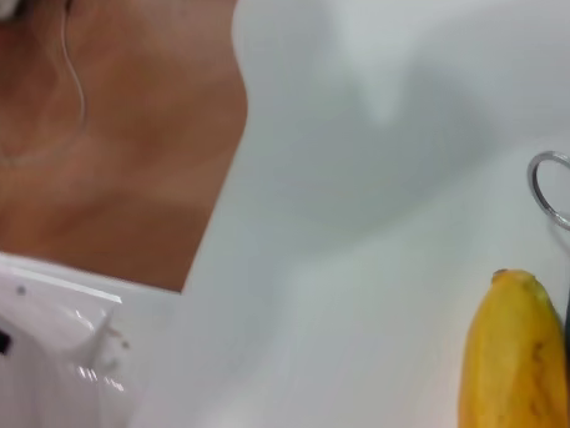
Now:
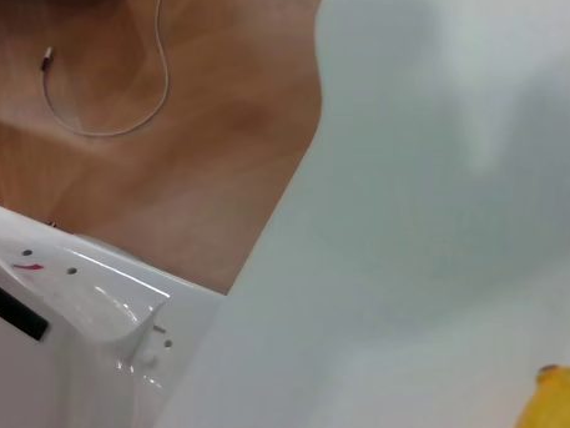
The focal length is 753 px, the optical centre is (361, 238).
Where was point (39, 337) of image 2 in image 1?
[3, 350]
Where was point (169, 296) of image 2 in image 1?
[119, 301]
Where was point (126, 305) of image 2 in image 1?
[79, 314]
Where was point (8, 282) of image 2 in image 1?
out of view
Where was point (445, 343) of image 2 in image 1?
[371, 266]
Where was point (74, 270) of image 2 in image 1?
[22, 289]
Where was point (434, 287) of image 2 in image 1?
[357, 224]
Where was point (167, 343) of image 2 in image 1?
[124, 345]
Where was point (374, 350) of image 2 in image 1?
[316, 278]
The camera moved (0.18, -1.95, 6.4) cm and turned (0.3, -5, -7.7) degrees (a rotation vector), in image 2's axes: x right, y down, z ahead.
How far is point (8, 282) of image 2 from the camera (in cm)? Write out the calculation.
Match in image 1: out of view, so can't triangulate
Depth ≈ 58.3 cm
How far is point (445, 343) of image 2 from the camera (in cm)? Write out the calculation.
Match in image 1: (371, 266)
Lens distortion: small
With the camera's turn undone = (371, 266) rotated by (-0.3, 5, 7.7) degrees = (433, 276)
Shift in y = 276 - 343 = -67 px
Pixels from centre = 276 - 238 = 38 px
Depth = (focal length * move down - pixels from centre * move ahead) / shift = (753 * (-1.95) - 38 * 6.4) / (-67) = (-1468.35 - 243.2) / (-67) = -1711.55 / (-67) = 25.5 cm
